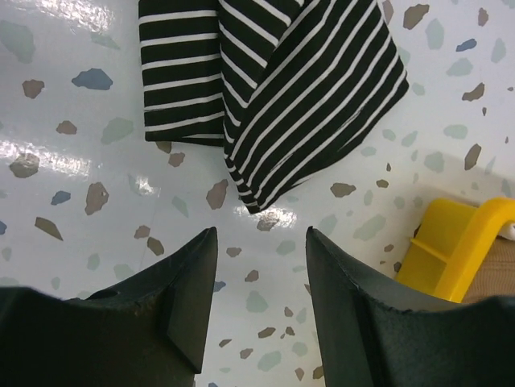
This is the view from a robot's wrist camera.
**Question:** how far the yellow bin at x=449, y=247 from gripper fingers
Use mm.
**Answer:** 140

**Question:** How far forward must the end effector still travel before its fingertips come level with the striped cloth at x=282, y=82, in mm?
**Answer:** 80

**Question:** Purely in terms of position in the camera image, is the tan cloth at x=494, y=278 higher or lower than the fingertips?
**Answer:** lower

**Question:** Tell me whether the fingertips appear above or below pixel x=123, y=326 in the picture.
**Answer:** above

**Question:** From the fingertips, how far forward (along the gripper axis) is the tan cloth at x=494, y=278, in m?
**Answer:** 0.008

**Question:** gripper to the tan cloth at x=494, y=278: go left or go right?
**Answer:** right

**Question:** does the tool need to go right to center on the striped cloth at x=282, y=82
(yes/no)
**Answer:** yes

